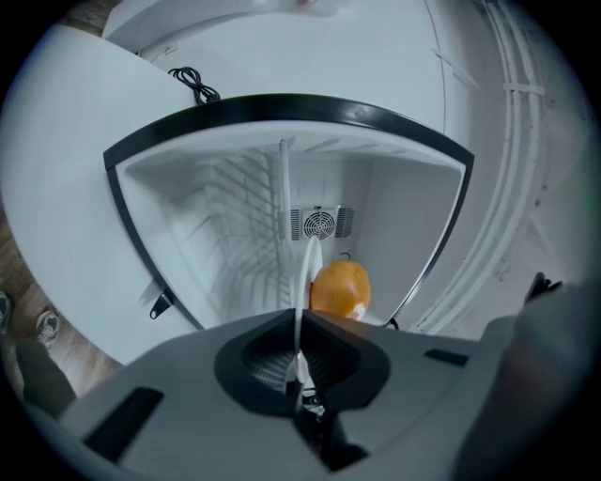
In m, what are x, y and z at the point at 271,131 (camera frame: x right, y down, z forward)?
(-0.021, -0.082, 0.090)

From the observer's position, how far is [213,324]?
0.237m

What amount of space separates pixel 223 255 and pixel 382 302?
1.367 feet

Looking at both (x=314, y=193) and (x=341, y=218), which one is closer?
(x=314, y=193)

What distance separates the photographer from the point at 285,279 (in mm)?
425

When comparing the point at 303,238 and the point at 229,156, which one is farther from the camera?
the point at 303,238

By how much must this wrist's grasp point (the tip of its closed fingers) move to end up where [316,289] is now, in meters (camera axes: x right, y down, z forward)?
(0.010, -0.001, 0.036)

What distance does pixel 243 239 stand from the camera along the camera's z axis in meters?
0.357

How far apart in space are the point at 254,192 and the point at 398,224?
12.37 inches

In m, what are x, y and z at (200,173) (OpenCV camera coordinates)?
(-0.191, -0.130, 0.223)

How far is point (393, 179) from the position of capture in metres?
0.242

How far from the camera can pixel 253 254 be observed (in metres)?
0.386

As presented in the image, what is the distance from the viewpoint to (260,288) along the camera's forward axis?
1.286ft

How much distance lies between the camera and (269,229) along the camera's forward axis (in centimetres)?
35.5

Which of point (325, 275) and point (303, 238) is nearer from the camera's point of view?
point (325, 275)

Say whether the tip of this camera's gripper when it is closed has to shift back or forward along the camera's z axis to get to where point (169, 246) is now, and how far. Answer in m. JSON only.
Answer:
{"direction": "forward", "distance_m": 0.041}

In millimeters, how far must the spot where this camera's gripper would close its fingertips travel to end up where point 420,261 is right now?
226

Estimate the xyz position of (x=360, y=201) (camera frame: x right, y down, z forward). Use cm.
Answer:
(15.4, -10.1, 34.0)

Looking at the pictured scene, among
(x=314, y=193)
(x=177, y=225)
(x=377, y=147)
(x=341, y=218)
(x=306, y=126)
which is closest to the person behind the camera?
(x=306, y=126)

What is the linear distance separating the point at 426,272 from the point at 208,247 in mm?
427

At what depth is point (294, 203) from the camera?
32.6 centimetres

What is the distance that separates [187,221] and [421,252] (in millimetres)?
398

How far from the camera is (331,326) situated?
0.258ft

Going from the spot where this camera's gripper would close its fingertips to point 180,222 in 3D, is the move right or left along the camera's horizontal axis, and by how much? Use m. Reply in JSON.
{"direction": "left", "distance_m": 0.189}

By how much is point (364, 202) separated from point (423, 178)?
0.168 meters

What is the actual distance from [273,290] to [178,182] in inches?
13.34

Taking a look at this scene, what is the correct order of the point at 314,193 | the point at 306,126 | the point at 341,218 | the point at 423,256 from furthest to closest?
the point at 341,218 > the point at 314,193 > the point at 423,256 > the point at 306,126
